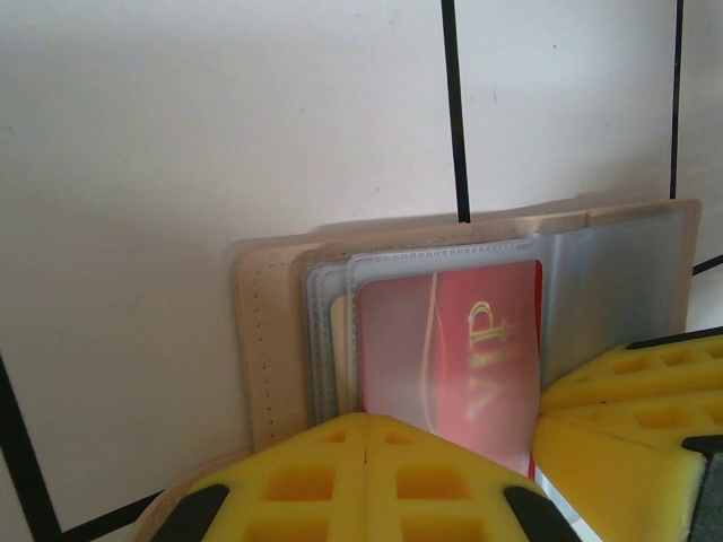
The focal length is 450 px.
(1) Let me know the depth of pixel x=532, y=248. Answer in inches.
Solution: About 4.6 inches.
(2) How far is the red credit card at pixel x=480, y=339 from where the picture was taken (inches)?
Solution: About 4.2 inches.
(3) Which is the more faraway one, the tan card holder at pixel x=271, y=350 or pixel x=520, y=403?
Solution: Pixel x=520, y=403.
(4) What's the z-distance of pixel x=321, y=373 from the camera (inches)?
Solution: About 3.6 inches.
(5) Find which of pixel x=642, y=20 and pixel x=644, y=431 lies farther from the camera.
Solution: Pixel x=642, y=20.
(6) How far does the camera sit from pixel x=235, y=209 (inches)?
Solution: About 3.3 inches.
